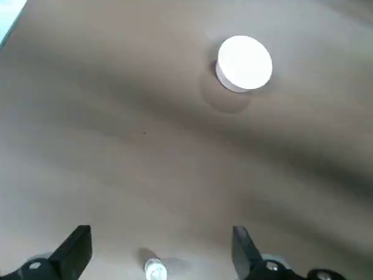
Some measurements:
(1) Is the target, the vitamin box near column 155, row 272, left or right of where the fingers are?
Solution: It's left for the vitamin box near column 155, row 272.
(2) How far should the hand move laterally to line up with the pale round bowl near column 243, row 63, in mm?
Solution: Maybe 140 millimetres to the right.
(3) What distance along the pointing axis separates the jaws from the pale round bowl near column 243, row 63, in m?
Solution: Approximately 0.362 metres.
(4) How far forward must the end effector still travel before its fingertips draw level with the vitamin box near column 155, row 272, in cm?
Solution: That'd be 20.2 centimetres.
